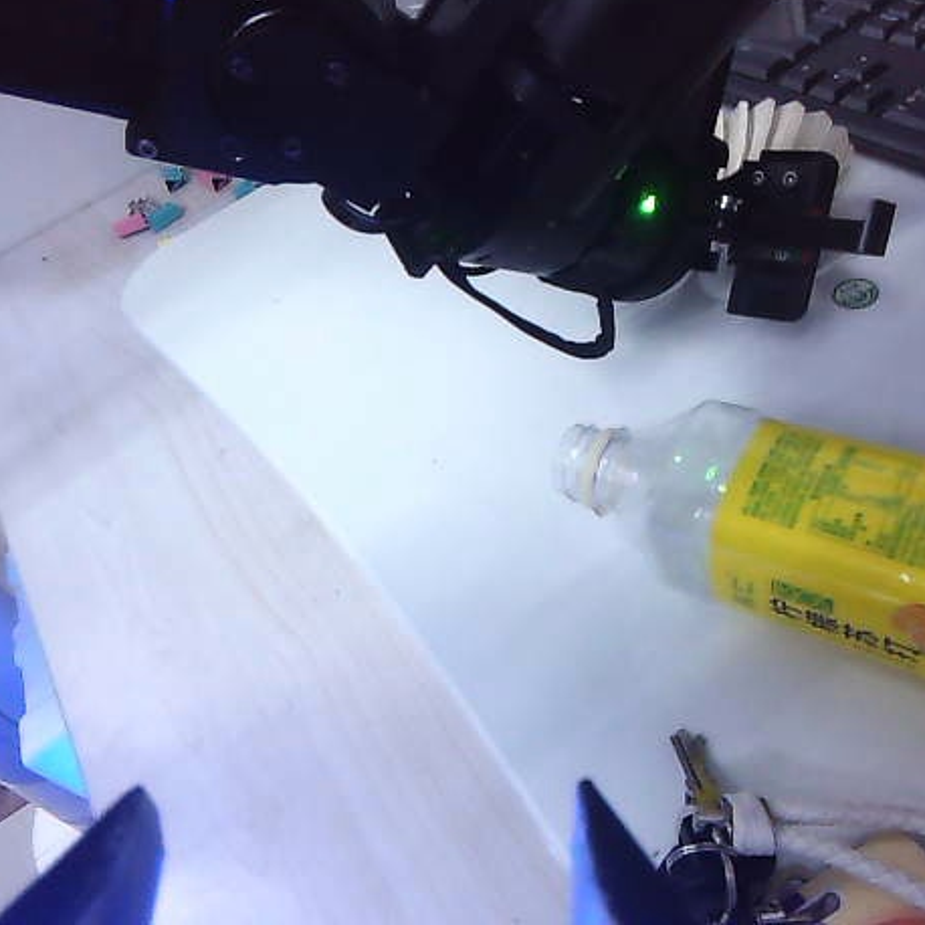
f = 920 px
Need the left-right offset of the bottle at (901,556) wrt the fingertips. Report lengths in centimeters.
Right by 12.9 centimeters.
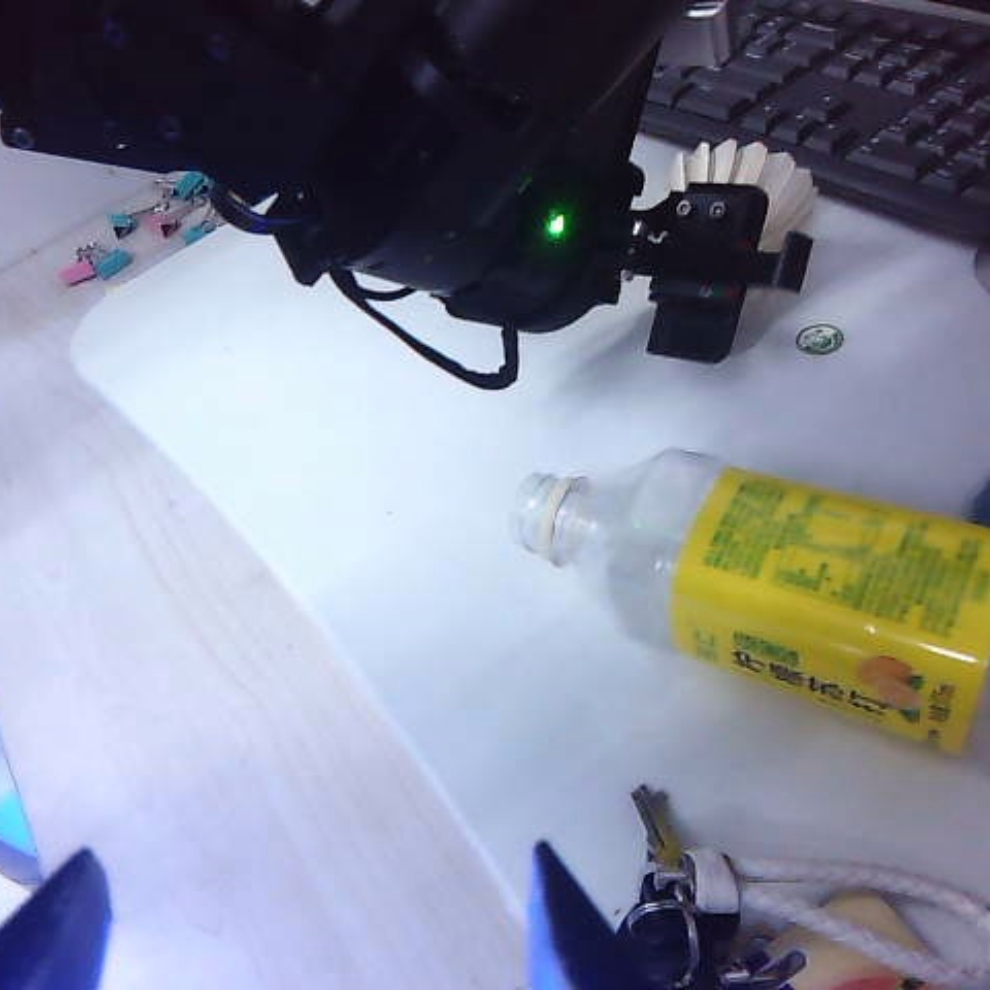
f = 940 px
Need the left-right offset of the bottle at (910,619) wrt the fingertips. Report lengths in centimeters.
Right by 13.8 centimeters.
